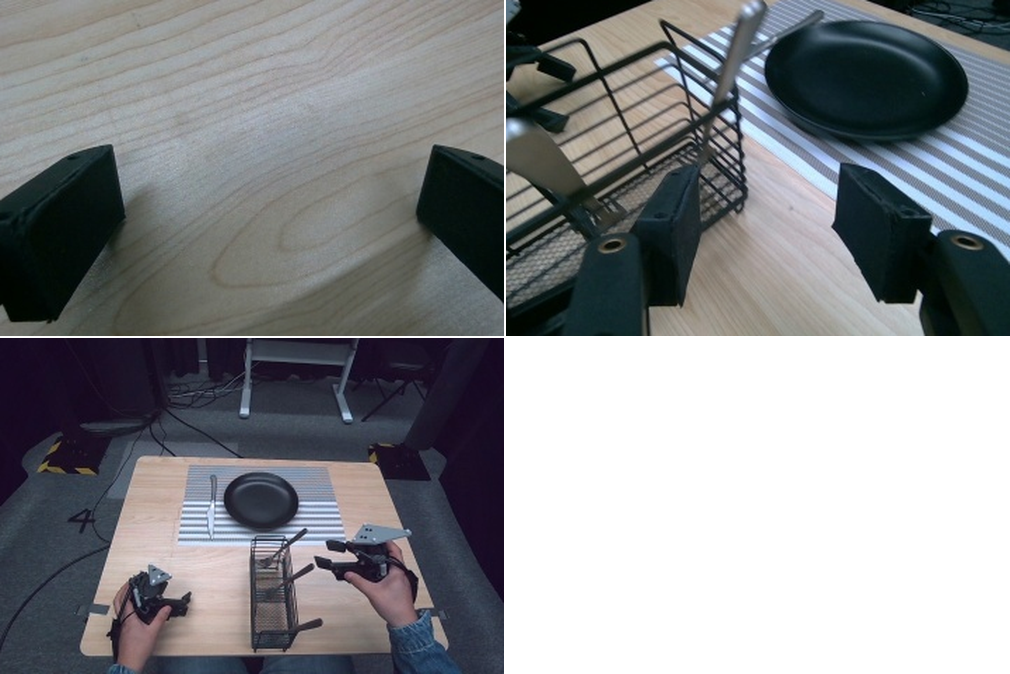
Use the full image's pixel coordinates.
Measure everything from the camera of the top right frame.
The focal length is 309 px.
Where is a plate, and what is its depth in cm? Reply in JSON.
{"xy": [870, 74], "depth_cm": 35.5}
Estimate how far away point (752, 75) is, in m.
0.381
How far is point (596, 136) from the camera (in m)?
0.333
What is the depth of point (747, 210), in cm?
26.6
